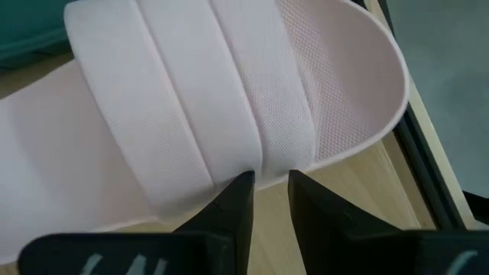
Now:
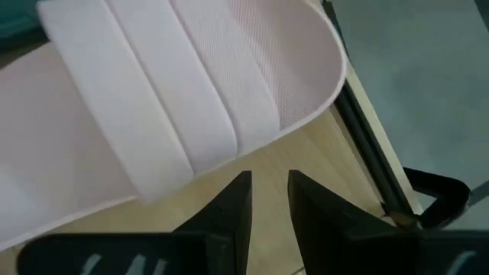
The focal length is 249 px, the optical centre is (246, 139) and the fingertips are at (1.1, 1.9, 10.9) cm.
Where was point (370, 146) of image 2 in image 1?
[431, 178]
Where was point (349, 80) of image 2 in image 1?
[412, 104]
